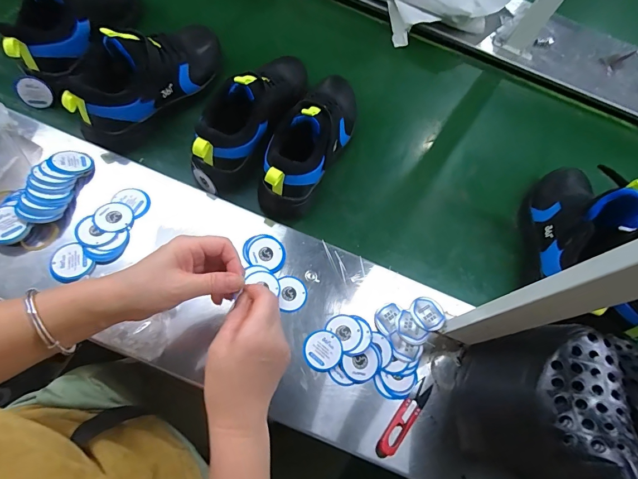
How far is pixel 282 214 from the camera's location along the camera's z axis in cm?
55.9

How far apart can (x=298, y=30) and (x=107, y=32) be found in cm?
50.4

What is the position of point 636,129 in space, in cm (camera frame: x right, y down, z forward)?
(65.8, -22.7, 75.9)

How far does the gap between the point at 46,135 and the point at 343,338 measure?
514 mm

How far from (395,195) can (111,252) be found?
0.44 metres

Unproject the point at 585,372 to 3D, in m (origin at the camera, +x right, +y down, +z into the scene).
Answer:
(0.254, 0.127, 0.348)

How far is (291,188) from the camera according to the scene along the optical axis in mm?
513

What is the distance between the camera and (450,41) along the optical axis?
2.595 ft

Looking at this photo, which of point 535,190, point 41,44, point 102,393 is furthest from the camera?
point 535,190

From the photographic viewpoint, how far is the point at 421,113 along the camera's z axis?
71.4 cm

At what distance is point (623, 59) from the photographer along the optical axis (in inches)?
32.54

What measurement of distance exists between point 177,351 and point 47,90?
0.44 meters

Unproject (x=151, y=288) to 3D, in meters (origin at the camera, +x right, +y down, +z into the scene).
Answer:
(-0.145, 0.042, 0.307)

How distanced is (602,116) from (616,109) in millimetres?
57

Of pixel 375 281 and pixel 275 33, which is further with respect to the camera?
pixel 275 33

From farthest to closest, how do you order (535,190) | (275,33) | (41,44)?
(275,33)
(535,190)
(41,44)

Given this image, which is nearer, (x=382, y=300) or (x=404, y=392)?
(x=404, y=392)

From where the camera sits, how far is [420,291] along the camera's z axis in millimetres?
523

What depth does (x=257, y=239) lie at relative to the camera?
499 mm

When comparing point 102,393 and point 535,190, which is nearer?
point 102,393

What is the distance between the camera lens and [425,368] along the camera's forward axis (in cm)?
47.9

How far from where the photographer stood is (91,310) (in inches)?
12.07

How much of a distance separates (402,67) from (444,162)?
0.25 m
